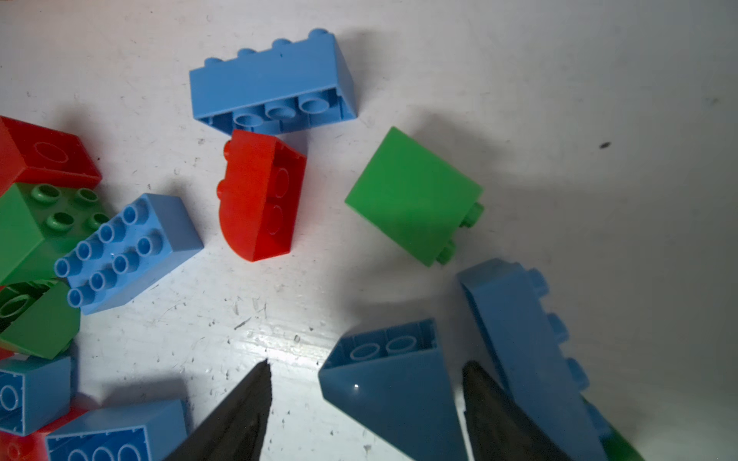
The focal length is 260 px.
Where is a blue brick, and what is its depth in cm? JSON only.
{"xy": [278, 90], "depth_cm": 10.1}
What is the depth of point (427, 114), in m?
0.121
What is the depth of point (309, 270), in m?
0.132
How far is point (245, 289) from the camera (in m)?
0.138
